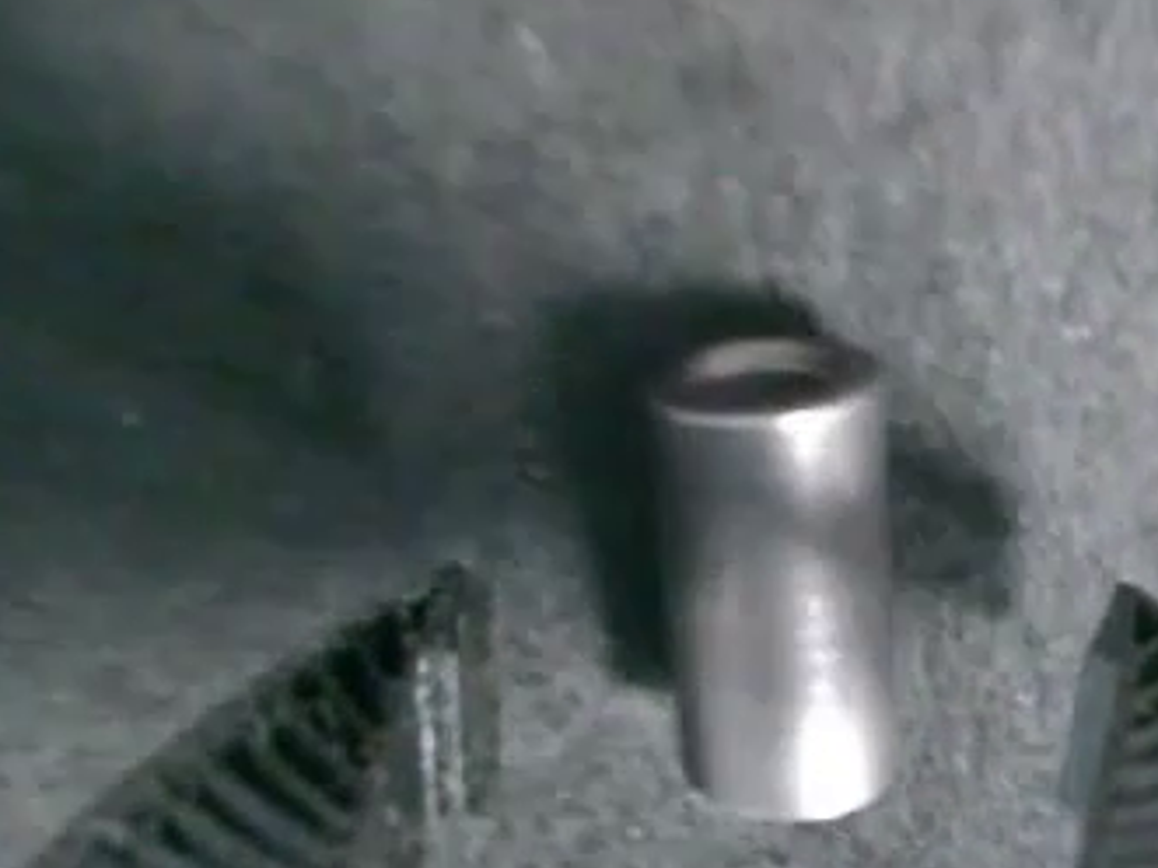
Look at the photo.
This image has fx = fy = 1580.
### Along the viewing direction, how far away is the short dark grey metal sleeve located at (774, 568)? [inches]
4.9

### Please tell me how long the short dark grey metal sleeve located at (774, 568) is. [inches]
1.6

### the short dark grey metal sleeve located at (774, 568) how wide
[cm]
1.8

